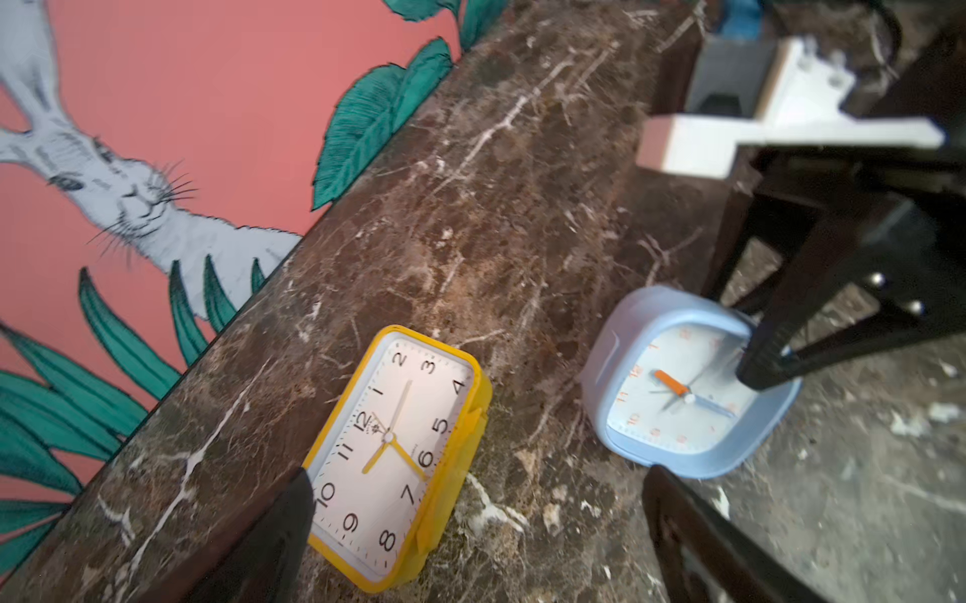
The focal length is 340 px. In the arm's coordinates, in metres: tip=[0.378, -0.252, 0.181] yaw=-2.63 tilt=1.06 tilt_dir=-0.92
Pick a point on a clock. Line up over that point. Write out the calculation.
Clock: at (672, 409)
Going straight down, the gripper lands at: (536, 509)
Gap right in the image ≈ 0.084 m
Gap up in the image ≈ 0.041 m
Image right, in the arm's axes = (cos(yaw), sin(yaw)) = (cos(-2.63), sin(-2.63)) = (-0.872, -0.490)
Image up, in the arm's axes = (-sin(yaw), cos(yaw)) = (0.490, -0.872)
Move = gap right × image right + gap up × image up = 0.084 × (-0.872, -0.490) + 0.041 × (0.490, -0.872) = (-0.053, -0.077) m
Goal = tip + move = (0.378, -0.252) + (-0.053, -0.077) = (0.325, -0.329) m
Length of the move = √((-0.053)² + (-0.077)²) = 0.093 m
Lined up before moving (within 0.02 m)? 0.093 ≥ 0.02, so no
